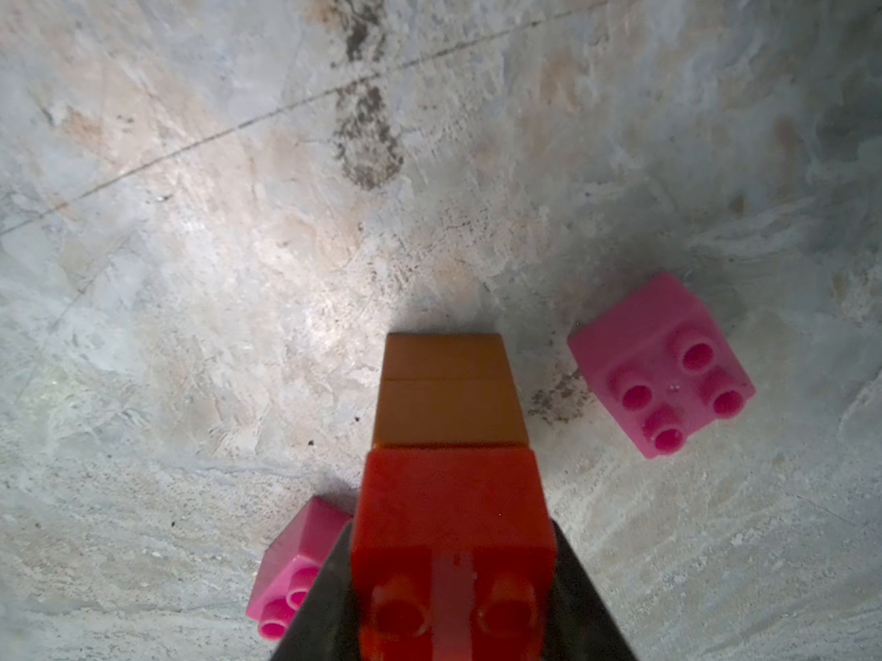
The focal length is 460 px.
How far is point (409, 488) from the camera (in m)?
0.080
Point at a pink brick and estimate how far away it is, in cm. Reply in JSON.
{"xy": [656, 360], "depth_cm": 11.0}
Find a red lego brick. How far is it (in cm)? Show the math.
Position in the image: (452, 547)
Edges: (352, 571), (553, 571)
Apparent size = 553 − 352 = 201 px
True size ≈ 3.2 cm
Distance from the camera = focal length × true size ÷ apparent size = 460 × 3.2 ÷ 201 = 7.3 cm
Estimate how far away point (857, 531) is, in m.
0.166
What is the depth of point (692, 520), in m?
0.159
